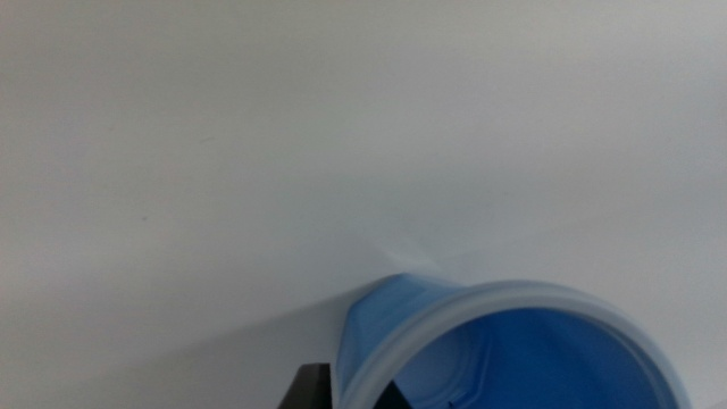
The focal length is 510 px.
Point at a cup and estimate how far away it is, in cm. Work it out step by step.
Location: (500, 352)
Edges: (341, 341), (651, 341)
Apparent span = 651 - 341 = 310 px
Real span ≈ 9.9 cm
Depth = focal length · real span / apparent span = 510 · 9.9 / 310 = 16.3 cm
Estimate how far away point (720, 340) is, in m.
0.17
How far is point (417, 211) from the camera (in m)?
0.15
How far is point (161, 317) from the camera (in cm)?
14.4
